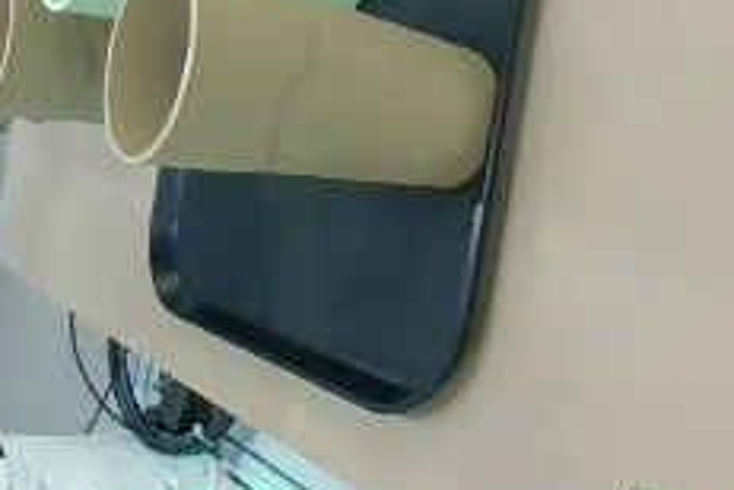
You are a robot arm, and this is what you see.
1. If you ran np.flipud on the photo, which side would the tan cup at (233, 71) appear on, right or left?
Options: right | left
left
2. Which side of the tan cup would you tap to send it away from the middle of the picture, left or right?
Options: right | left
right
